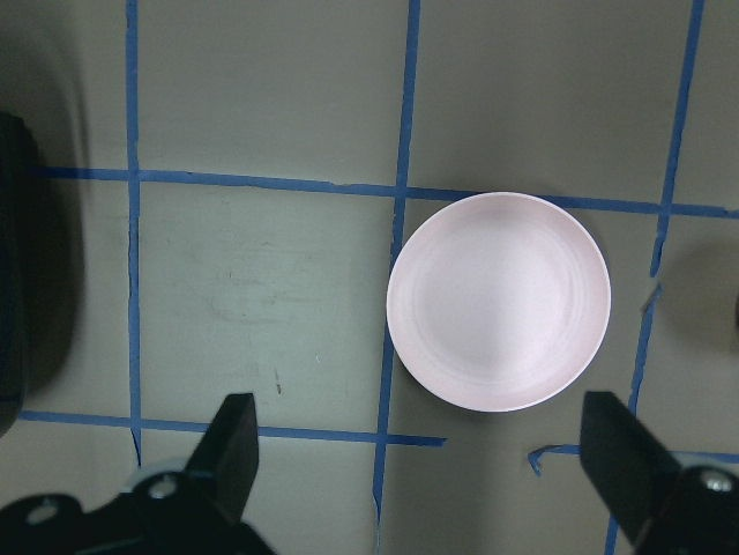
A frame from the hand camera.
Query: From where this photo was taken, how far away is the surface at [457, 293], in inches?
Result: 19.4 inches
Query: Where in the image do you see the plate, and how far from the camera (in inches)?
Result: [497, 301], 19.5 inches
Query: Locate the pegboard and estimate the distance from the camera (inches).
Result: not in view
